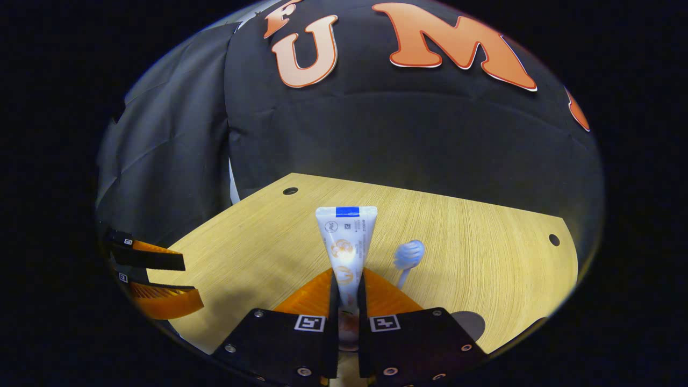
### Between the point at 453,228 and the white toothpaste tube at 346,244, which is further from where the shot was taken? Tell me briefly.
The point at 453,228 is deeper.

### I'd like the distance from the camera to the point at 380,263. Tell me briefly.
About 249 mm from the camera.

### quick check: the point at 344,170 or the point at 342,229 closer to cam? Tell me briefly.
The point at 342,229 is closer.

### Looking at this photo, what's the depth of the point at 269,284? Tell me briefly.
Looks like 210 mm.

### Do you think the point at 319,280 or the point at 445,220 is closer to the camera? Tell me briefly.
Looks like the point at 319,280.

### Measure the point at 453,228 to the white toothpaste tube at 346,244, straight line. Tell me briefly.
292 mm

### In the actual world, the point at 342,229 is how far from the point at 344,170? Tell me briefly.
464 mm

